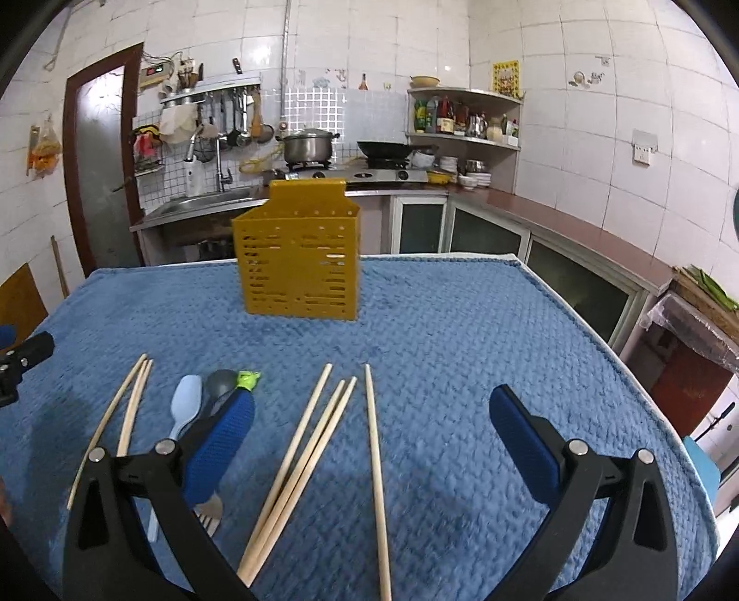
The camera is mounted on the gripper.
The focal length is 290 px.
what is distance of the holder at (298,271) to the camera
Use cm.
33.0
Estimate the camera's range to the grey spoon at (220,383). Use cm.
25.1
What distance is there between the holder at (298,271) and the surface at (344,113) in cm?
159.7
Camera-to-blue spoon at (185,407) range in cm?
21.7
